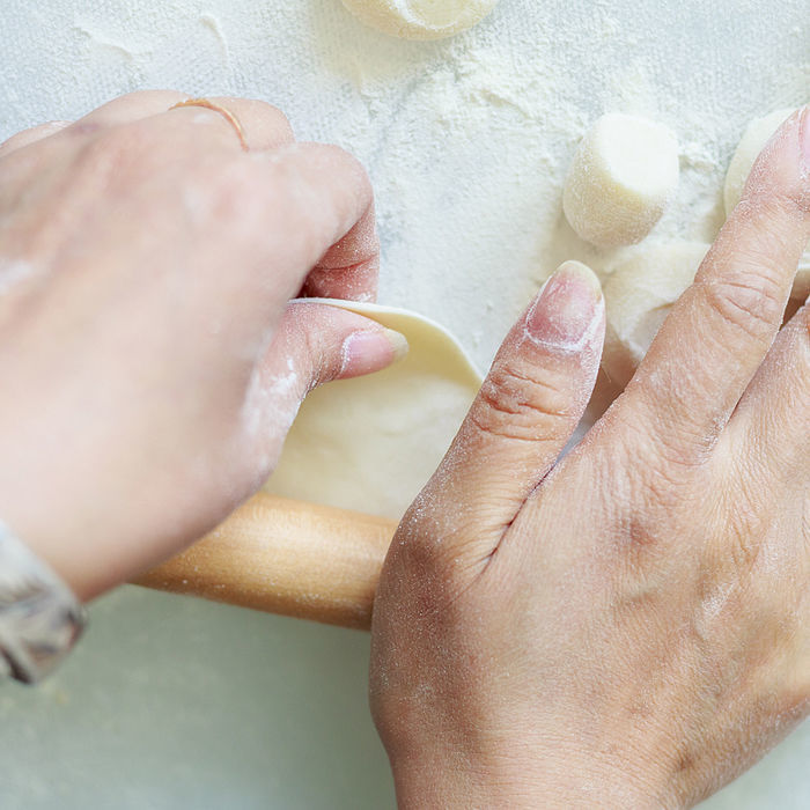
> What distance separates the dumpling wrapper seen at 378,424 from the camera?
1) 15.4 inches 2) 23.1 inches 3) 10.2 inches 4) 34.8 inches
3)
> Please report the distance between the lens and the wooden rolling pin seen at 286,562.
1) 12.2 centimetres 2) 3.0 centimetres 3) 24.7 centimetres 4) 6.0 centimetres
3)
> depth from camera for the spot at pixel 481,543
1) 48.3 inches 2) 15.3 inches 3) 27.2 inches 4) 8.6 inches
4)
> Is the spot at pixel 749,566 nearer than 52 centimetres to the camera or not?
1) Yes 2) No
1)
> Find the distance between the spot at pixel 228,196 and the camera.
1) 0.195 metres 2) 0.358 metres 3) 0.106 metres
1)
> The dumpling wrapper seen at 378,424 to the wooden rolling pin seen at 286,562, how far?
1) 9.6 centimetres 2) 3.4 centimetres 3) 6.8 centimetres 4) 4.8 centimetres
2)
